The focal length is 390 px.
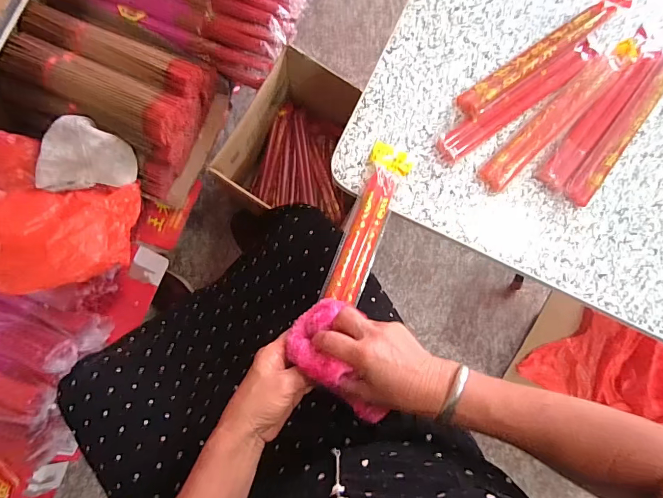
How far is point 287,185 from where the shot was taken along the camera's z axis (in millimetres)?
1058

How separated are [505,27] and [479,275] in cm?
73.7

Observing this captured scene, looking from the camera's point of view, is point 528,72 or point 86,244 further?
point 86,244

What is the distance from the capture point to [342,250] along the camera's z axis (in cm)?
47.0

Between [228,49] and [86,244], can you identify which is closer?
[86,244]

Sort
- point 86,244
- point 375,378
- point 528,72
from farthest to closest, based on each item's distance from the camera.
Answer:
point 86,244 > point 528,72 > point 375,378

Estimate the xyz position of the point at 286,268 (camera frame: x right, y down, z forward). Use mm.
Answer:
(-68, 30, 596)

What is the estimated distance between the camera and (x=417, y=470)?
0.318m

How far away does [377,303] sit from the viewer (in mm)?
524

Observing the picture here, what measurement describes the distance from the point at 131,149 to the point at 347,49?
2.351 feet

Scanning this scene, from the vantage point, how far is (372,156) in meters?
0.509

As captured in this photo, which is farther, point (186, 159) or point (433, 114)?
point (186, 159)

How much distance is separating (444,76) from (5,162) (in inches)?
32.62

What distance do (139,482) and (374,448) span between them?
1.047ft

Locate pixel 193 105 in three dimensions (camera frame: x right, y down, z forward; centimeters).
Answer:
(-30.4, -31.5, 87.4)

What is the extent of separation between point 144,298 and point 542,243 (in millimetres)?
841

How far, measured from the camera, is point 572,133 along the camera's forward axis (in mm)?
517

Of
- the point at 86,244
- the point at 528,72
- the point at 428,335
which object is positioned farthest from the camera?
the point at 428,335

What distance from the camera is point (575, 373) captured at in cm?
80.0

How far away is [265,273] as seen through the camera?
0.637 meters

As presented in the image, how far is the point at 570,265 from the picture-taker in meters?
0.517

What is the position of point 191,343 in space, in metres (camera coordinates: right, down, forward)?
(-0.234, 0.158, 0.657)

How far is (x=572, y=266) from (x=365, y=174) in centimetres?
30.0
